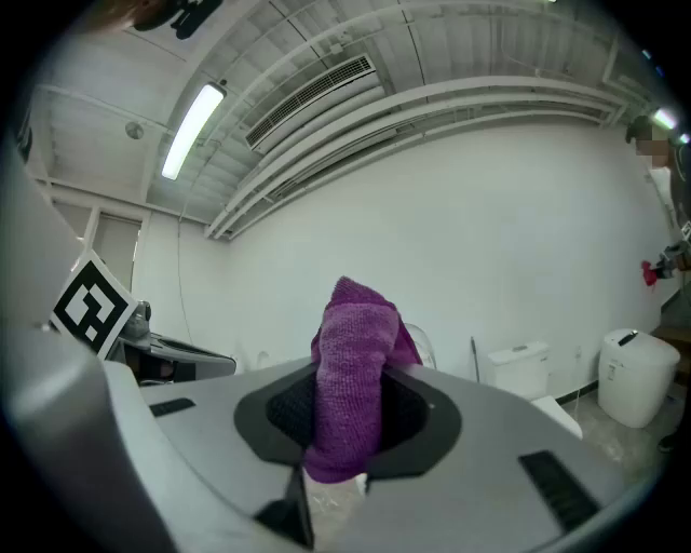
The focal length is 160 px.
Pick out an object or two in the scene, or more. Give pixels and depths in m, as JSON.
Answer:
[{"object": "purple cloth", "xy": [351, 367], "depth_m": 0.079}]

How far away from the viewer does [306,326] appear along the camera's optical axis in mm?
1675

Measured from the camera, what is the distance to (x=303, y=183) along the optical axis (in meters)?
1.75

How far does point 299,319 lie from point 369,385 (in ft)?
5.86

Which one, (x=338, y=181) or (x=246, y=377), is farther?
(x=338, y=181)

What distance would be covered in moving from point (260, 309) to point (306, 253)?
1.06 meters

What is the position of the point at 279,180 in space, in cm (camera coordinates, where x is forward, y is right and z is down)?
(160.4, -78.5, -108.8)

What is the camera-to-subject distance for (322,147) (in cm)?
130.5

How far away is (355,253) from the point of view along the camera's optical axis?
4.910 feet

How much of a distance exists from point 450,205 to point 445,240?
1.000 feet

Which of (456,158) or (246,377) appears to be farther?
(456,158)

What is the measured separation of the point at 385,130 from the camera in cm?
121.2

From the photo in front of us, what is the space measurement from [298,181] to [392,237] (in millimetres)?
1338

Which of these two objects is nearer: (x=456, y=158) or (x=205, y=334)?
(x=456, y=158)

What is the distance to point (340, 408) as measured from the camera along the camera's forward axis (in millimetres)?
71

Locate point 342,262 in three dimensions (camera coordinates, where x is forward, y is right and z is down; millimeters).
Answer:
(1545, -58, -138)

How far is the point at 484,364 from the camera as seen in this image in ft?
3.01

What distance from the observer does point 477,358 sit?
3.120 ft
